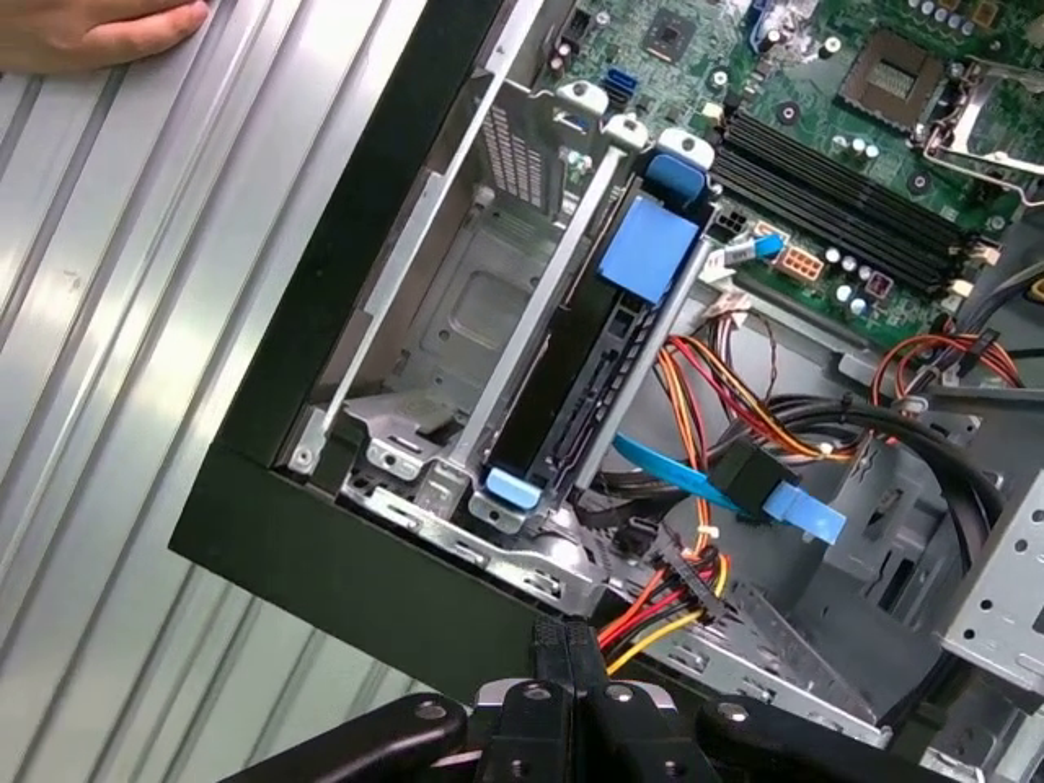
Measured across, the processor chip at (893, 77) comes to 4.1 cm.
